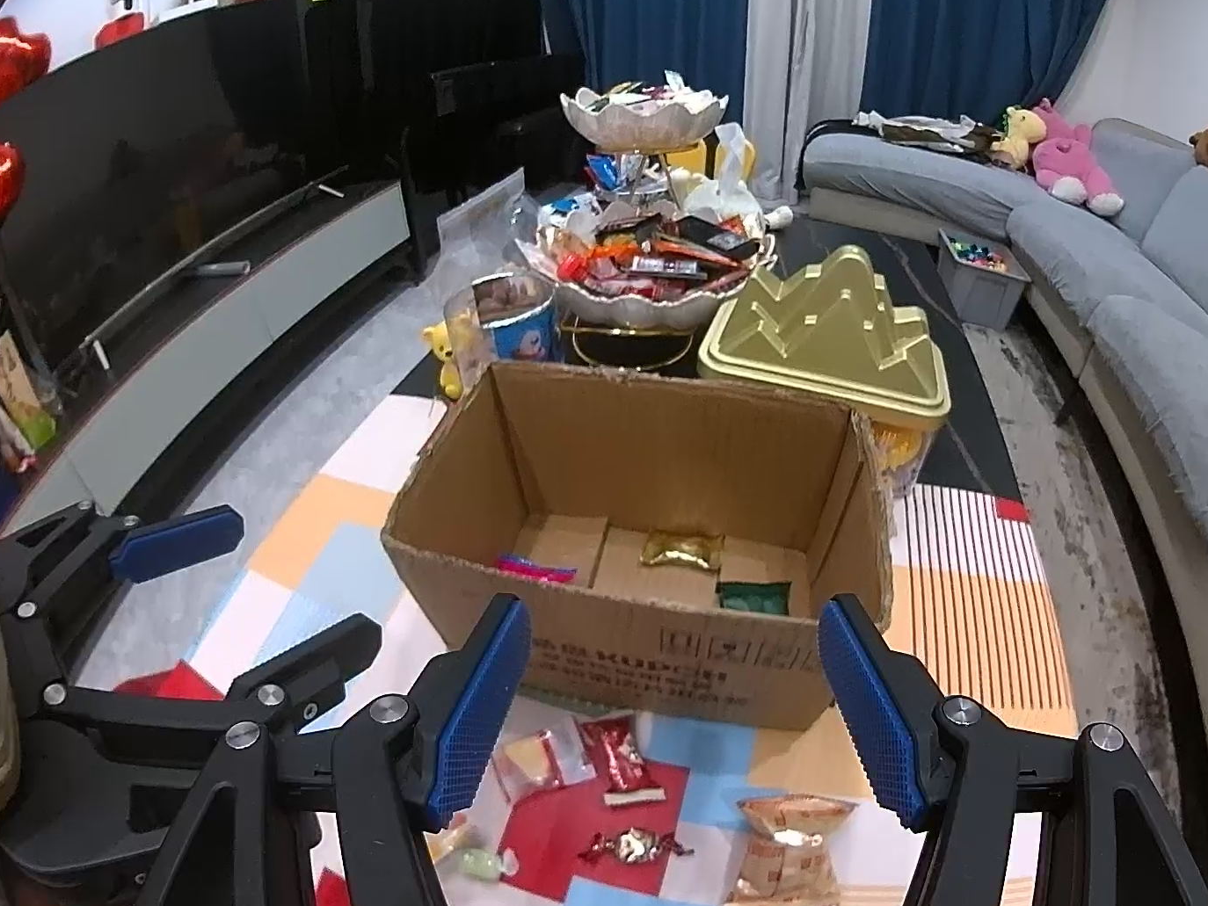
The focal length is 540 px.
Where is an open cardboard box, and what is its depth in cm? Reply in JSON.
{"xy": [667, 663], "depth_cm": 24.8}
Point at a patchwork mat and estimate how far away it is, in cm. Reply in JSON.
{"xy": [975, 615], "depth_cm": 36.7}
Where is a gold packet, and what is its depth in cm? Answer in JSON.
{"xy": [680, 549], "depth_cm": 39.4}
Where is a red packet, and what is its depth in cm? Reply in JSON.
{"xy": [619, 760], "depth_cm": 27.7}
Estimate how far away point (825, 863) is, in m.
0.220
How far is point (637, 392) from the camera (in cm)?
32.3
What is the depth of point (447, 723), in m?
0.076
